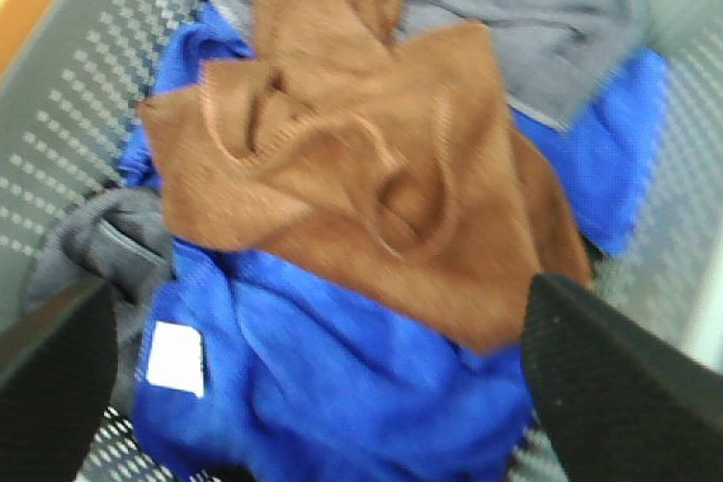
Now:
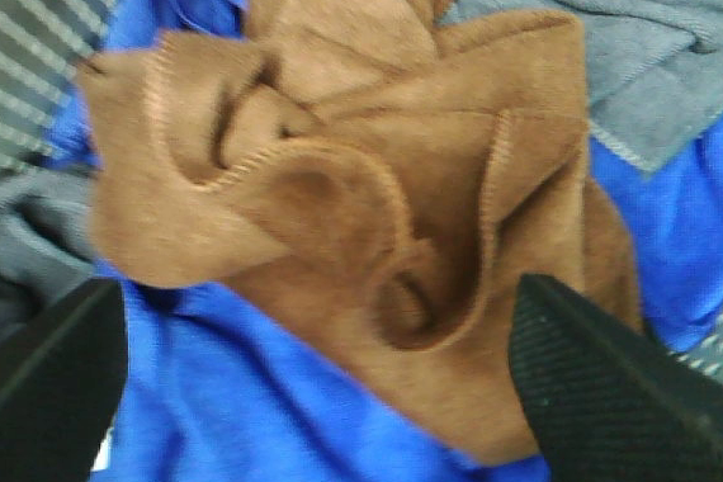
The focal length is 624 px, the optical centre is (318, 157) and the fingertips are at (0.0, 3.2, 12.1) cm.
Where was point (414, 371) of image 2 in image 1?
[418, 285]
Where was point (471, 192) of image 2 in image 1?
[430, 142]
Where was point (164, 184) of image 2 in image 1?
[216, 173]
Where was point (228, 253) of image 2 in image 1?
[269, 216]
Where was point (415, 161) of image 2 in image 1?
[388, 129]
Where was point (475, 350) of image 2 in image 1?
[458, 262]
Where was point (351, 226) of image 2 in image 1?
[352, 176]
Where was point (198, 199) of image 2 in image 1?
[243, 179]
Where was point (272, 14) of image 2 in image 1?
[272, 48]
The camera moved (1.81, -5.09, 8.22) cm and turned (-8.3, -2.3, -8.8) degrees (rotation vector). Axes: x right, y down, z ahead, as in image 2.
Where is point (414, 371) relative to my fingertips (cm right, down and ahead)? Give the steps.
In image 1: (418, 285)
Lens distortion: small
With the camera's turn undone = (418, 285) rotated by (8.3, 2.3, 8.8) degrees = (428, 209)
Disparity in y = 209 − 371 = -162 px
Pixels from centre = 209 − 157 = 52 px
Depth = (focal length × move down − pixels from centre × move ahead) ÷ disparity = (624 × (-5.09) − 52 × 8.22) ÷ (-162) = (-3176.16 − 427.44) ÷ (-162) = -3603.6 ÷ (-162) = 22.2 cm
Right of the camera = (x − centre x) × depth ÷ focal length = (414 − 318) × 22.2 ÷ 624 = 3.4 cm
Down from the camera = (y − centre y) × depth ÷ focal length = (371 − 157) × 22.2 ÷ 624 = 7.6 cm
Offset = (right, down, depth) − fingertips = (3.4, 7.6, 22.2) − (0.0, 3.2, 12.1) = (3.4, 4.4, 10.1) cm
Is that point where the fingertips would close? no
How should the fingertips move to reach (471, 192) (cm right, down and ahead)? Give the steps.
In image 1: (430, 142)
Lens distortion: small
With the camera's turn undone = (430, 142) rotated by (8.3, 2.3, 8.8) degrees = (466, 70)
Disparity in y = 70 − 192 = -122 px
Pixels from centre = 70 − 157 = -87 px
Depth = (focal length × move down − pixels from centre × move ahead) ÷ disparity = (624 × (-5.09) − (-87) × 8.22) ÷ (-122) = (-3176.16 − (-715.14)) ÷ (-122) = -2461.02 ÷ (-122) = 20.2 cm
Right of the camera = (x − centre x) × depth ÷ focal length = (471 − 318) × 20.2 ÷ 624 = 5.0 cm
Down from the camera = (y − centre y) × depth ÷ focal length = (192 − 157) × 20.2 ÷ 624 = 1.1 cm
Offset = (right, down, depth) − fingertips = (5.0, 1.1, 20.2) − (0.0, 3.2, 12.1) = (5.0, -2.1, 8.1) cm
Is that point where the fingertips would close? no
